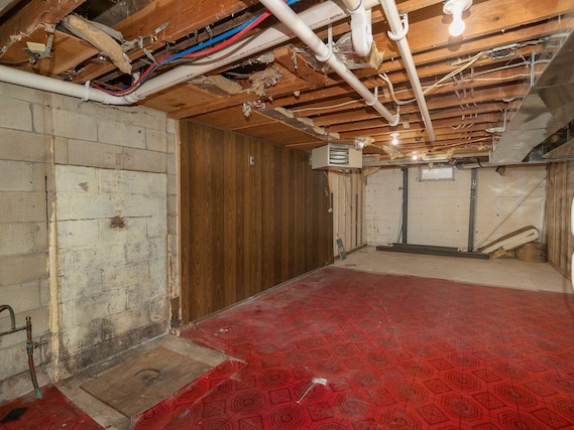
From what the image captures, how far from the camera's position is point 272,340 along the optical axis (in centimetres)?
281

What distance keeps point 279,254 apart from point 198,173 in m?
1.93

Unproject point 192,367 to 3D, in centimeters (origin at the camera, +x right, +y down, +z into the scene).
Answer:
(-77, 123, 237)

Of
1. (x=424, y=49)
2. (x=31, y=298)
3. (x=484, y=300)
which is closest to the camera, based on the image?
(x=424, y=49)

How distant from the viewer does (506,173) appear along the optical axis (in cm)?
653

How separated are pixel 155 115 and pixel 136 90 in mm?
705

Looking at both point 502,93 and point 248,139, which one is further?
point 248,139

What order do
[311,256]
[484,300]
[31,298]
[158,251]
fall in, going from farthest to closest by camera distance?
[311,256] → [484,300] → [158,251] → [31,298]

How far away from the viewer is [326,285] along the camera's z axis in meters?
4.60

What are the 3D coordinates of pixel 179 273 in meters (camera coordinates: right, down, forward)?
(-1.12, 0.61, 3.05)

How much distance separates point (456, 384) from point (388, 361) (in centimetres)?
50

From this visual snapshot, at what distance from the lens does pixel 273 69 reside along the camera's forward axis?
2027 mm

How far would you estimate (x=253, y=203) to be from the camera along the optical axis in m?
4.03

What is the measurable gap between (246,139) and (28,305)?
2.75m

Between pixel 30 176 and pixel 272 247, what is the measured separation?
2925mm

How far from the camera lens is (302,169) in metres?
5.04

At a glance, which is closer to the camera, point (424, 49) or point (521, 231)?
point (424, 49)

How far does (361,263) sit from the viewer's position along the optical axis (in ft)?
20.2

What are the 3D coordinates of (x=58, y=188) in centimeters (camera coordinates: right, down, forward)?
(-171, -20, 220)

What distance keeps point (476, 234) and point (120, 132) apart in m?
7.46

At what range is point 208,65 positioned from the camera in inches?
69.9

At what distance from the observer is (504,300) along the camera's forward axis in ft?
12.5

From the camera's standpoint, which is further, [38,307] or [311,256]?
[311,256]
